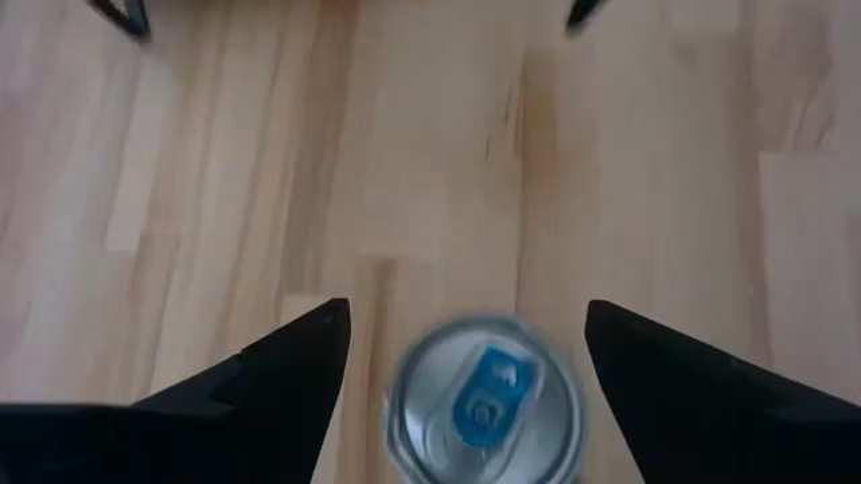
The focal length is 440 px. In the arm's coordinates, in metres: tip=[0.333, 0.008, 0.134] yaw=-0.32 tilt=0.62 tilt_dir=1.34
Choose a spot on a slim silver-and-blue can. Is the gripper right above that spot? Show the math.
Slim silver-and-blue can: at (486, 402)
Where the gripper would land: (473, 324)
Gap right in the picture: about 0.003 m
Gap up in the picture: about -0.020 m
Picture right, in the arm's axes = (cos(yaw), sin(yaw)) = (cos(-0.32), sin(-0.32)) = (0.949, -0.315)
Picture up, in the arm's axes = (-sin(yaw), cos(yaw)) = (0.315, 0.949)
Move = gap right * picture right + gap up * picture up = 0.003 * (0.949, -0.315) + (-0.020) * (0.315, 0.949) = (-0.003, -0.020) m
New position = tip + move = (0.333, 0.008) + (-0.003, -0.020) = (0.330, -0.012) m
Length of the move = sqrt((-0.003)^2 + (-0.020)^2) = 0.02022 m
Lined up (within 0.02 m)? 0.02022 >= 0.02, so no
